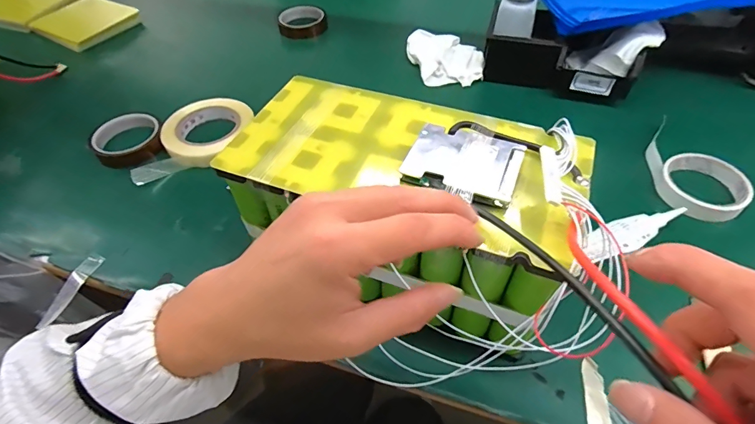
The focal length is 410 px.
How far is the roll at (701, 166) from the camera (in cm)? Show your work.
Edge pixels: (649, 143), (742, 212)
True size ~ 13.9 cm
Apparent size = sqrt((742 - 649)**2 + (212 - 143)**2) = 116 px
Distance from the camera = focal length * true size / apparent size = 410 * 13.9 / 116 = 49.1 cm
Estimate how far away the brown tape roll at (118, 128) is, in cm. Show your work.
Edge pixels: (88, 143), (161, 143)
True size ~ 9.9 cm
Apparent size = 161 - 88 = 73 px
Distance from the camera = focal length * true size / apparent size = 410 * 9.9 / 73 = 55.6 cm
